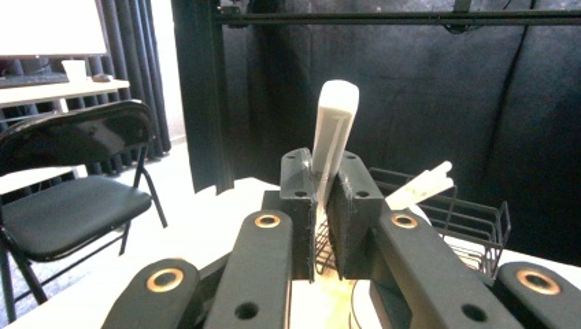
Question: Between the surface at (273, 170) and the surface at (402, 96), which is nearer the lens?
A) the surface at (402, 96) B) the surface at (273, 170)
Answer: A)

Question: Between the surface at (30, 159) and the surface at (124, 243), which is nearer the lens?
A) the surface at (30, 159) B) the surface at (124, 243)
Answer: A)

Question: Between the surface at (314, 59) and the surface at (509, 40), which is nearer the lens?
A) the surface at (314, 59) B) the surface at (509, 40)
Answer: B)

